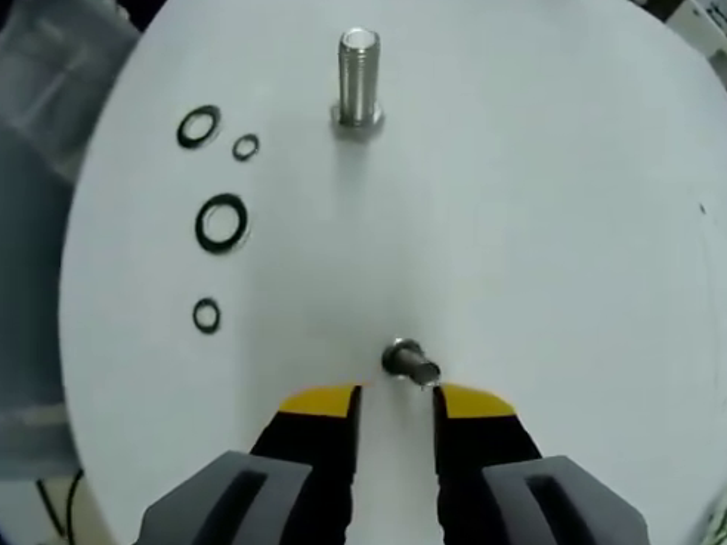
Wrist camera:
Q1. Next, the distance between pixel (435, 145) and pixel (300, 244). (Unit: millimeters)
A1. The distance is about 97 mm.

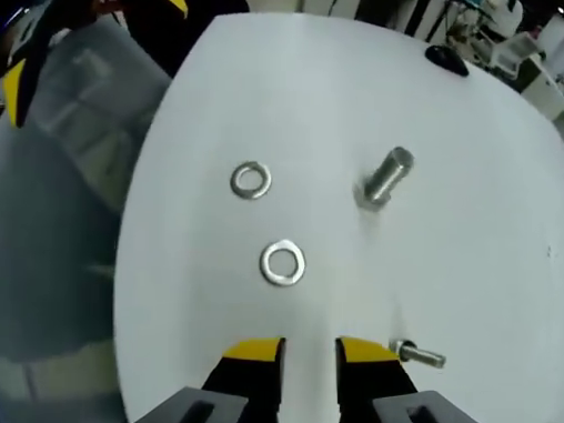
Q2. Next, the distance between pixel (493, 289) and the small bolt seen at (416, 354). (Unit: millimeters)
A2. The distance is about 148 mm.

